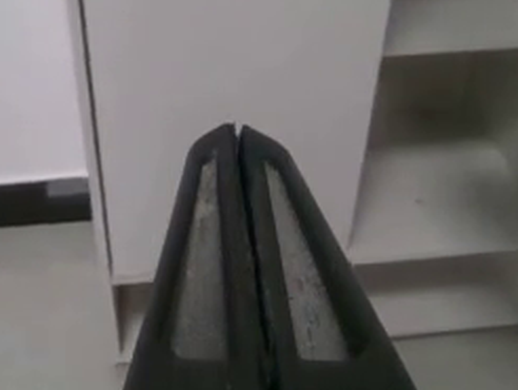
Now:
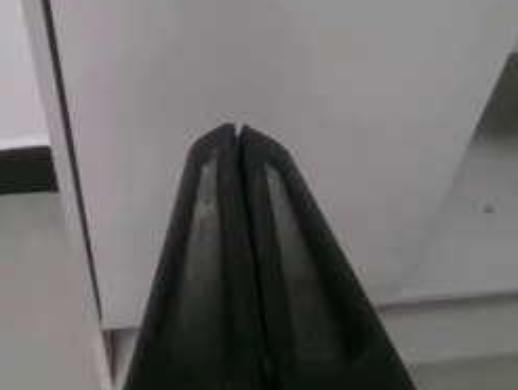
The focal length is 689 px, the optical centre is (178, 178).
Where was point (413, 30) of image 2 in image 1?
[317, 20]
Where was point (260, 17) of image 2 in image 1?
[218, 11]
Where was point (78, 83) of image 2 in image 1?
[105, 57]
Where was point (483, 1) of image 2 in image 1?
[358, 0]
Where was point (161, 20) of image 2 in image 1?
[157, 12]
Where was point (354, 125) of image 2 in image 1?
[288, 93]
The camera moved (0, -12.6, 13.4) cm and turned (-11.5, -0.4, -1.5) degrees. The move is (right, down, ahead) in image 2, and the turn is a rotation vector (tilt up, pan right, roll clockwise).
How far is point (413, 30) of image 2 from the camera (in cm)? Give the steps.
In image 1: (317, 20)
Lens distortion: small
With the camera's turn undone = (317, 20) rotated by (11.5, 0.4, 1.5) degrees = (338, -131)
Parallax in y = -131 − 30 = -161 px
Pixels from centre = -131 − 178 = -309 px
Depth = (focal length × move down − pixels from centre × move ahead) ÷ parallax = (689 × (-12.6) − (-309) × 13.4) ÷ (-161) = (-8681.4 − (-4140.6)) ÷ (-161) = -4540.8 ÷ (-161) = 28.2 cm
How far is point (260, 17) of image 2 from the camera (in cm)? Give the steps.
In image 1: (218, 11)
Lens distortion: small
With the camera's turn undone = (218, 11) rotated by (11.5, 0.4, 1.5) degrees = (233, -144)
Parallax in y = -144 − 17 = -161 px
Pixels from centre = -144 − 178 = -322 px
Depth = (focal length × move down − pixels from centre × move ahead) ÷ parallax = (689 × (-12.6) − (-322) × 13.4) ÷ (-161) = (-8681.4 − (-4314.8)) ÷ (-161) = -4366.6 ÷ (-161) = 27.1 cm
